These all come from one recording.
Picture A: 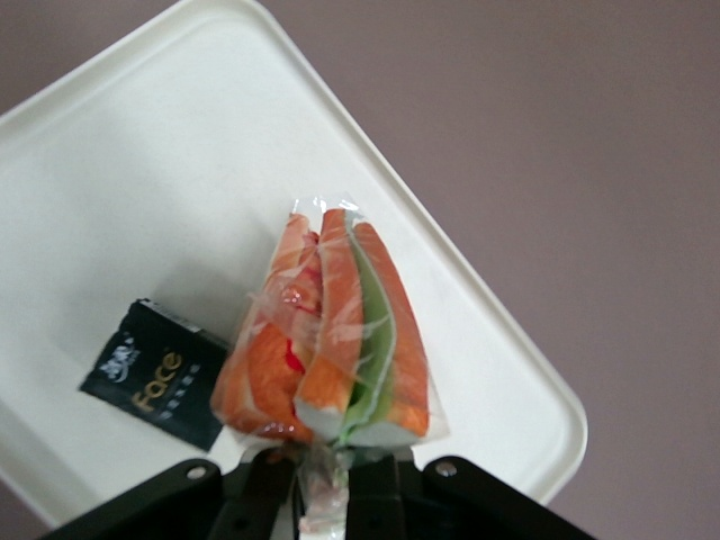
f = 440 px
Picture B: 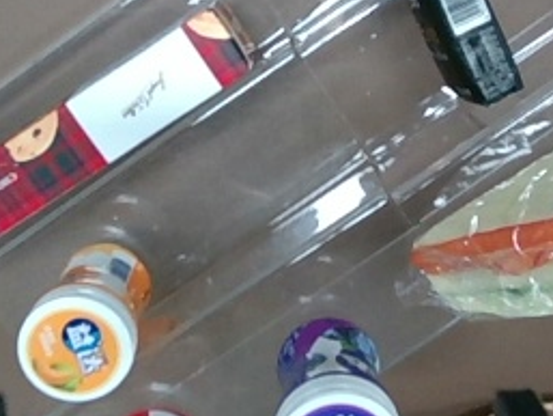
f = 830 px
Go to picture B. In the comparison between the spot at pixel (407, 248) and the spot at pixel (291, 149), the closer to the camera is the spot at pixel (407, 248).
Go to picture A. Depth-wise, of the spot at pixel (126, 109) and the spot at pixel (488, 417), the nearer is the spot at pixel (126, 109).
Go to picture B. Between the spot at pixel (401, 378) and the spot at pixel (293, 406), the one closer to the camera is the spot at pixel (293, 406).
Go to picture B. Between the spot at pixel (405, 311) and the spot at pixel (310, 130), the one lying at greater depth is the spot at pixel (310, 130).
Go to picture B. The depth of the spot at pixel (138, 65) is 17.0 inches.
